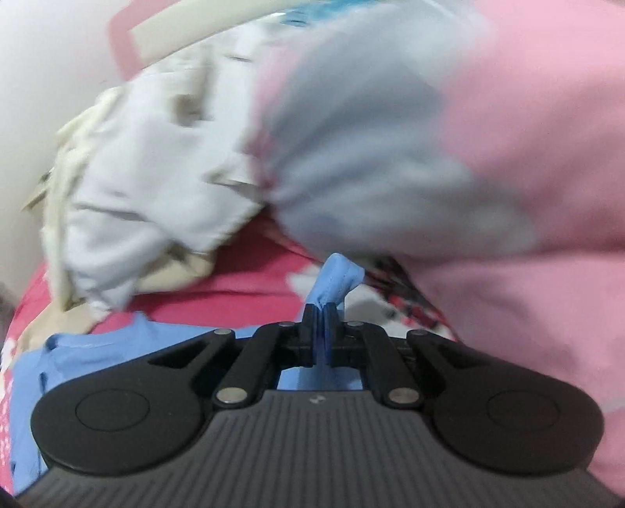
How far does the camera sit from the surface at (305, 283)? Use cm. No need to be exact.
about 24 cm
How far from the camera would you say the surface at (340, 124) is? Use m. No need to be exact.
about 0.14 m
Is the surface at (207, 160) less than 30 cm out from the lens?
yes
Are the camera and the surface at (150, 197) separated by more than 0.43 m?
no
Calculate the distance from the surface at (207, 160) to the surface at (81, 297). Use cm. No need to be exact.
about 21 cm
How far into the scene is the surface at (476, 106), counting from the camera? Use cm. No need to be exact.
about 9 cm
